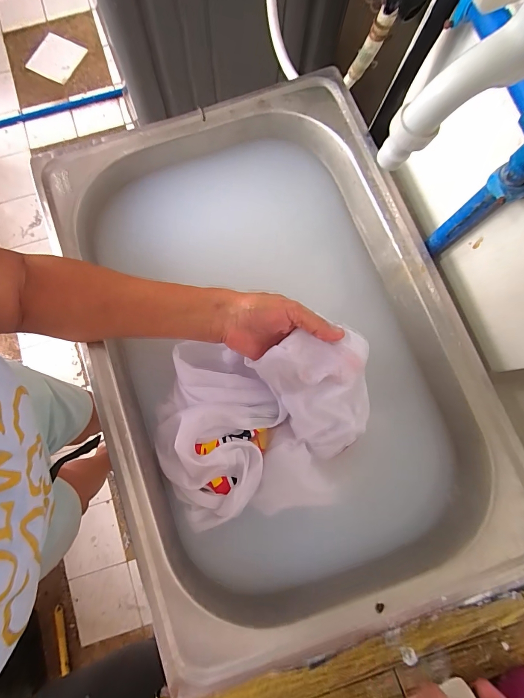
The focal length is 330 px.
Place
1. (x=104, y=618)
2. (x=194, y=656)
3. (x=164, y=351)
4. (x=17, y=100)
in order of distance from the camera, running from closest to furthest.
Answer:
1. (x=194, y=656)
2. (x=164, y=351)
3. (x=104, y=618)
4. (x=17, y=100)

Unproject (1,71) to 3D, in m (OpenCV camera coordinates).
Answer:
(-1.097, -1.155, 1.280)

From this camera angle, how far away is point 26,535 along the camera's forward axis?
21.0 cm

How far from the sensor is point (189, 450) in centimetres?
35.3

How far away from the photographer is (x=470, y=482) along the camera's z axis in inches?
14.71

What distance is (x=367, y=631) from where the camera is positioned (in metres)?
0.326

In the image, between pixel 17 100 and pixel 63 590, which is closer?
pixel 63 590

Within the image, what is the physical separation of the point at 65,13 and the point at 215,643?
214.3cm

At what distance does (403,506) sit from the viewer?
456 millimetres

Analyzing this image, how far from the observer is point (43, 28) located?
4.330ft

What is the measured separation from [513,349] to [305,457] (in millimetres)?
240

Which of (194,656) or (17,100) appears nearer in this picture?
(194,656)

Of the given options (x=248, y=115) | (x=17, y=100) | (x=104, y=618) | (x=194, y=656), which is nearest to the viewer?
(x=194, y=656)

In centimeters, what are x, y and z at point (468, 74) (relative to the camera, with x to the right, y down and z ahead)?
(8.8, -12.0, 15.9)

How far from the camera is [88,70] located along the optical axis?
51.75 inches

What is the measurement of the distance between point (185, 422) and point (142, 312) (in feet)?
0.425

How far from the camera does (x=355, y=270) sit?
1.599 feet

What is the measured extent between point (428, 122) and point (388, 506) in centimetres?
44.2

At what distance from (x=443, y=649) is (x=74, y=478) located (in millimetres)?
725

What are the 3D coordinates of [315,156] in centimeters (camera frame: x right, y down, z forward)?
(6.2, -24.5, 43.7)

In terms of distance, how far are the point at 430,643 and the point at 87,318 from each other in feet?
1.463

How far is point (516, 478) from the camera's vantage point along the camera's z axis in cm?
36.2

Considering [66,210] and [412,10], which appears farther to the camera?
[66,210]
